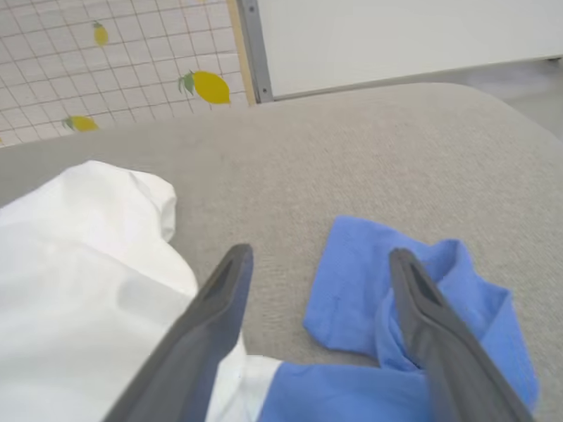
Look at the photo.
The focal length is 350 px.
pixel [277, 10] minus pixel [223, 178] depth (millimeters): 657
pixel [231, 303] camera range (millimeters): 88
larger camera distance pixel [113, 181] or pixel [454, 4]: pixel [454, 4]
nearer item, pixel [203, 36] vs pixel [282, 344]: pixel [282, 344]
